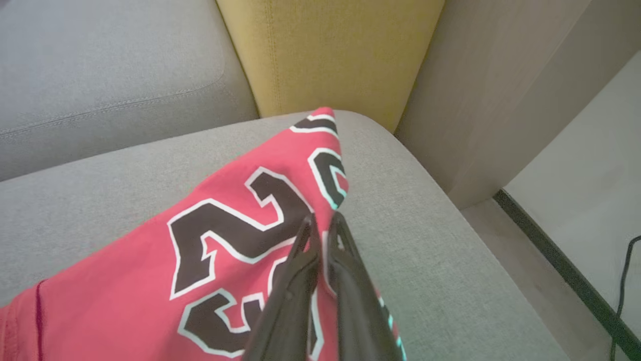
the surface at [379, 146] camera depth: 30.6 centimeters.
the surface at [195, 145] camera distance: 28.6 centimeters.
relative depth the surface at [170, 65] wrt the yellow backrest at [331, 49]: 6.0 centimeters.
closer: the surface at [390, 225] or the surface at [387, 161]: The surface at [390, 225].
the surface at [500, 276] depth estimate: 20.5 centimeters.
